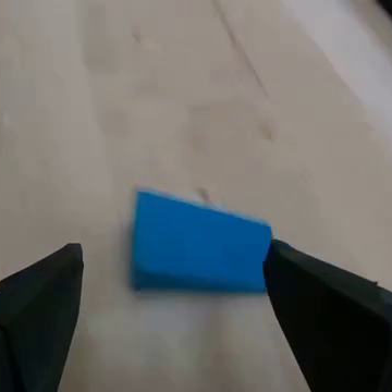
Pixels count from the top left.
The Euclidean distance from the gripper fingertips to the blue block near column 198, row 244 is 0.8 in.
